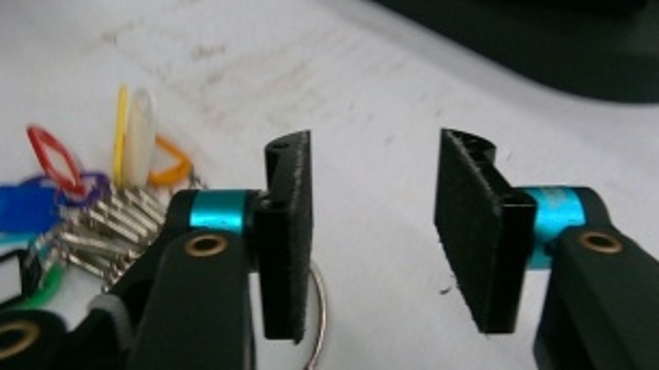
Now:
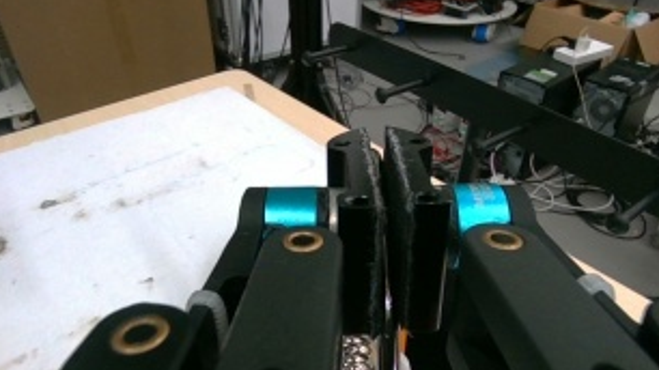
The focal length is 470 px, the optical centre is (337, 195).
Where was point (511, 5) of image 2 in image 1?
out of view
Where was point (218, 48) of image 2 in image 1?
out of view
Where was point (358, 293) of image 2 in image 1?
on the gripper
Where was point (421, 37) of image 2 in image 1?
out of view
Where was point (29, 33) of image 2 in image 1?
out of view
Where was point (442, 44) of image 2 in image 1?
out of view
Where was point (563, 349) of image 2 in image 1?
on the gripper
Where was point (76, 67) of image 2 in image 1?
out of view
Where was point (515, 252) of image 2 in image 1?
on the gripper
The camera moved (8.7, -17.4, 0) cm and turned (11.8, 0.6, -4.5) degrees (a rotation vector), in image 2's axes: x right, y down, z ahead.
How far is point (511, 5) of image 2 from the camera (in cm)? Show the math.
Match in image 1: out of view, so can't triangulate
Depth ≈ 288.2 cm
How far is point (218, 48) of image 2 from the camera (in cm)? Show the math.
Match in image 1: out of view, so can't triangulate
Depth ≈ 206.5 cm
